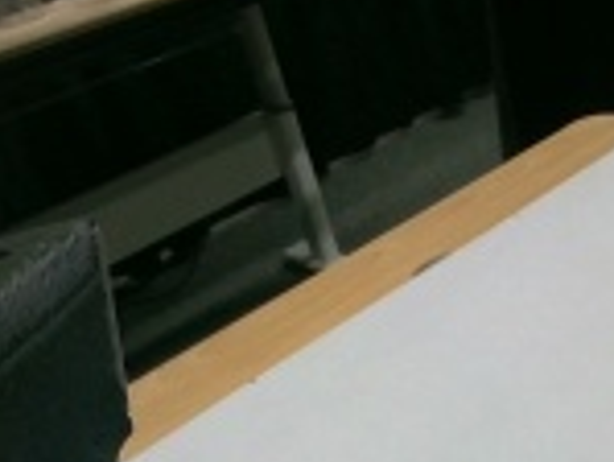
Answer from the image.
nearest to cam (the spot at <595, 332>|the spot at <133, 200>):
the spot at <595, 332>
the spot at <381, 22> observed depth:
2.58 m
the spot at <298, 171> z-depth:
1.94 m
which nearer the spot at <558, 88> vs the spot at <319, 101>:
the spot at <558, 88>
depth at the spot at <504, 59>:
1.52 m
